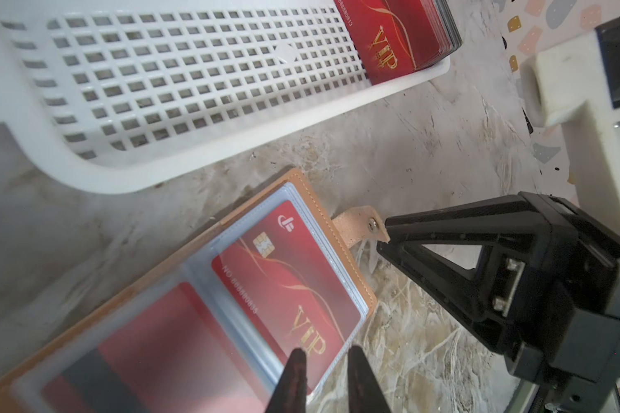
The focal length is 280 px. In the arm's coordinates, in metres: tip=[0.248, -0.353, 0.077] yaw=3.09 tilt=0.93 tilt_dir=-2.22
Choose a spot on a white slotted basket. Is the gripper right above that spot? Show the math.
White slotted basket: pixel (149, 59)
Spot straight below the gripper: (264, 339)
Gap right in the picture ≈ -0.063 m
Gap up in the picture ≈ 0.120 m
Picture right, in the arm's axes = (cos(yaw), sin(yaw)) = (cos(3.09), sin(3.09)) = (-0.999, 0.052)
Picture up, in the arm's axes = (-sin(yaw), cos(yaw)) = (-0.052, -0.999)
Move = gap right × picture right + gap up × picture up = -0.063 × (-0.999, 0.052) + 0.120 × (-0.052, -0.999) = (0.057, -0.123) m
Target = tip + move = (0.248, -0.353) + (0.057, -0.123) = (0.305, -0.476) m
Distance to move = √(0.057² + (-0.123)²) = 0.136 m
Lined up (within 0.02 m)? 0.136 ≥ 0.02, so no
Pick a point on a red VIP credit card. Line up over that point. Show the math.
Red VIP credit card: pixel (275, 271)
Spot straight below the gripper: (264, 339)
Gap right in the picture ≈ 0.004 m
Gap up in the picture ≈ 0.029 m
Picture right, in the arm's axes = (cos(yaw), sin(yaw)) = (cos(3.09), sin(3.09)) = (-0.999, 0.052)
Picture up, in the arm's axes = (-sin(yaw), cos(yaw)) = (-0.052, -0.999)
Move = gap right × picture right + gap up × picture up = 0.004 × (-0.999, 0.052) + 0.029 × (-0.052, -0.999) = (-0.006, -0.029) m
Target = tip + move = (0.248, -0.353) + (-0.006, -0.029) = (0.242, -0.382) m
Distance to move = √((-0.006)² + (-0.029)²) = 0.030 m
Lined up to begin with (within 0.02 m)? 0.030 ≥ 0.02, so no
